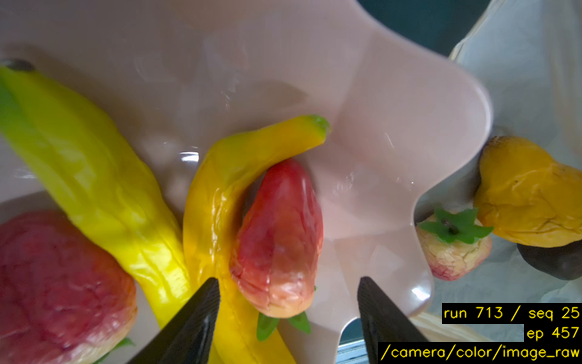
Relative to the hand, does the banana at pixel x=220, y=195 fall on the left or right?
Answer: left
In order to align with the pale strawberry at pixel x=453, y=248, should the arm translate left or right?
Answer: right
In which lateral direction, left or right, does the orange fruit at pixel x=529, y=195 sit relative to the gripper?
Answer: right
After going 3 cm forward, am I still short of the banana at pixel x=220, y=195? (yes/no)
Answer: No.
